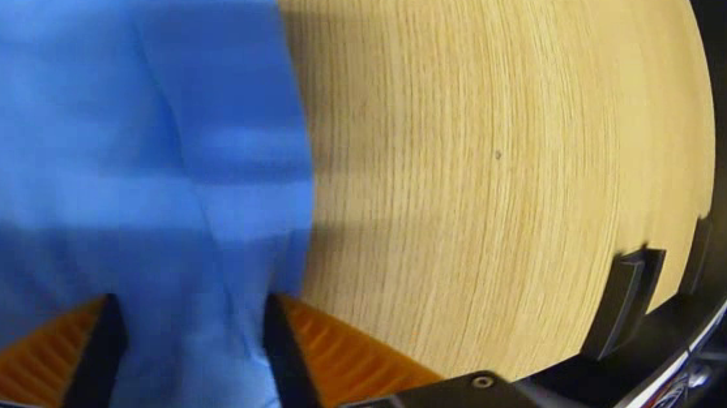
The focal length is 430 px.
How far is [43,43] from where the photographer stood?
98 millimetres

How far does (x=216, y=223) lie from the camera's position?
0.431 ft

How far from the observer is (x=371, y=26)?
14.5 centimetres

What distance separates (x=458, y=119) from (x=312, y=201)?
70 millimetres

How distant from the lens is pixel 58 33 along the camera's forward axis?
100 mm

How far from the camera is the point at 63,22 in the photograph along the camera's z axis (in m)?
0.100

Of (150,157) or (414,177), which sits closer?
(150,157)

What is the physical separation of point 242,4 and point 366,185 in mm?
84

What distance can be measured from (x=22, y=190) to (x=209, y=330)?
0.285 ft

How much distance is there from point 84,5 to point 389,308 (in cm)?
17.2

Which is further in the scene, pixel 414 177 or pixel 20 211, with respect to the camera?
pixel 414 177

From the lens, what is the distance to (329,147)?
144 mm

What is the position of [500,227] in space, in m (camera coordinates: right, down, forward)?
(0.062, 0.014, 0.180)

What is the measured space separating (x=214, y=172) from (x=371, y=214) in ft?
0.194

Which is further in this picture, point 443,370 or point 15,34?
point 443,370

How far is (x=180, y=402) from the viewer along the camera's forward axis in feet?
0.454

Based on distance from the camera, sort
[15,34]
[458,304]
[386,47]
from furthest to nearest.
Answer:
[458,304] → [386,47] → [15,34]

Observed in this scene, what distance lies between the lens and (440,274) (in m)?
0.170

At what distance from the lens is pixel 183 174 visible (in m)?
0.125

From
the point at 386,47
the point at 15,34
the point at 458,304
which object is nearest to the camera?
the point at 15,34

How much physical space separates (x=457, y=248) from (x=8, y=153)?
0.175 metres

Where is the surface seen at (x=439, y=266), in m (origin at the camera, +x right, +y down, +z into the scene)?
(0.032, 0.029, 0.169)

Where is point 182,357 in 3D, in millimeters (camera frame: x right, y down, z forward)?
(-59, 67, 136)
